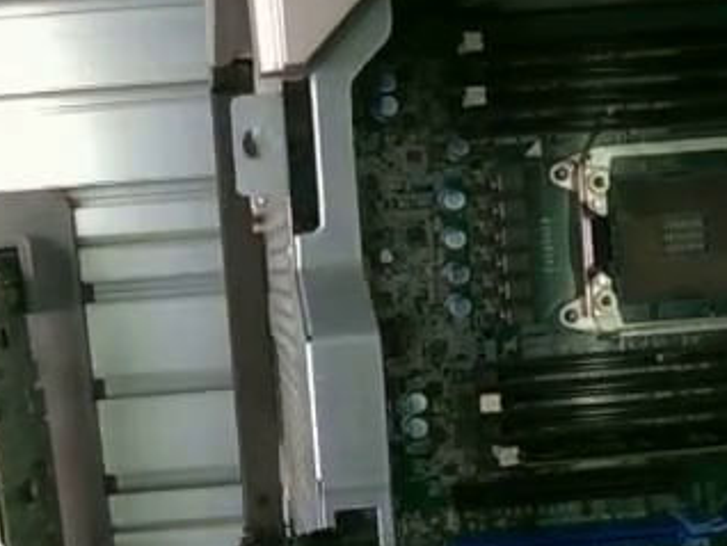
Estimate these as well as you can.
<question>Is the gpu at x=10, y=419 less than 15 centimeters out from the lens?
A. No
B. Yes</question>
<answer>A.</answer>
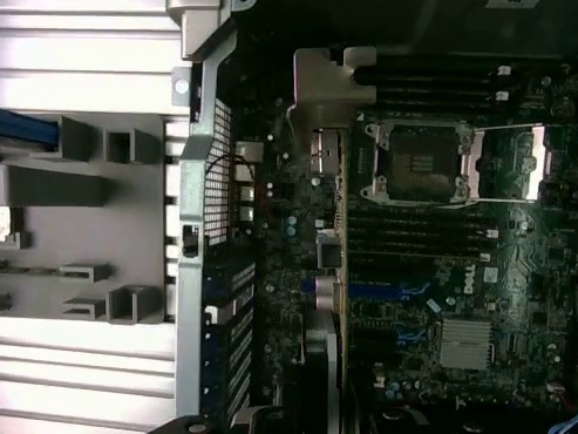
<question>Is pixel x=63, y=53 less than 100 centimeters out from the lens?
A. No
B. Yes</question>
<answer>B.</answer>
